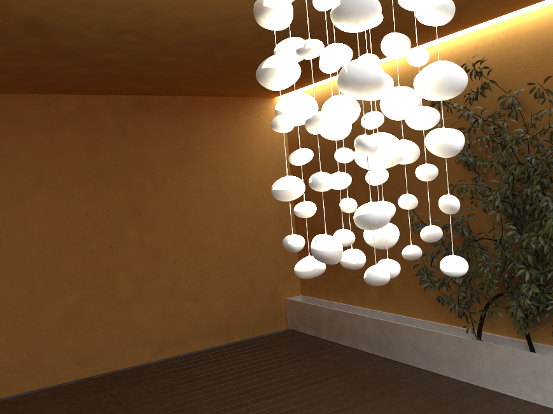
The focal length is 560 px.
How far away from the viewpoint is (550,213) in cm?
394

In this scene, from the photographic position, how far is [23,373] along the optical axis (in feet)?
18.6

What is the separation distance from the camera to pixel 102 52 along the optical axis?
4451mm

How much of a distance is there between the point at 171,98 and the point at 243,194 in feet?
4.69

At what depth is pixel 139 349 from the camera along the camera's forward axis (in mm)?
6300

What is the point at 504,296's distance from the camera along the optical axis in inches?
186

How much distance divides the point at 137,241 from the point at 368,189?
2615mm

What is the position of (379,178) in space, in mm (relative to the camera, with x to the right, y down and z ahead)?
(359, -100, 1965)

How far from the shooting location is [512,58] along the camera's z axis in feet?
14.7

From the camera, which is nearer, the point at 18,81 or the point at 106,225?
the point at 18,81

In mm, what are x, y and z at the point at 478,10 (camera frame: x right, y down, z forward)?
(1497, -1454, 4185)

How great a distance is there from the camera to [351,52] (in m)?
2.16

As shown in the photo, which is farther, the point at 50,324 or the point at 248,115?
the point at 248,115

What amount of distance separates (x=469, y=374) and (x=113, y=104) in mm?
4513

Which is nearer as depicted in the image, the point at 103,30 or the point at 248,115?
the point at 103,30

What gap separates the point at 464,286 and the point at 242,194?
3137mm

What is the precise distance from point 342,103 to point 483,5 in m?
2.55

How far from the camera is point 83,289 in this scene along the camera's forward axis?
6000 millimetres

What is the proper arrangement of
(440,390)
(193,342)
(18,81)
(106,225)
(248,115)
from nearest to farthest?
(440,390), (18,81), (106,225), (193,342), (248,115)

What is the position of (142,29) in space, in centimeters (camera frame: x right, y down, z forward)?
(-93, -123, 395)

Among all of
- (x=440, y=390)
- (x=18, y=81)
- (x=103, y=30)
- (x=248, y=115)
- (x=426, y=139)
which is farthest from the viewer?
(x=248, y=115)

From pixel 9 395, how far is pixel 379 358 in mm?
3721

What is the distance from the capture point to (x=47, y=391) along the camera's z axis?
5.62 m
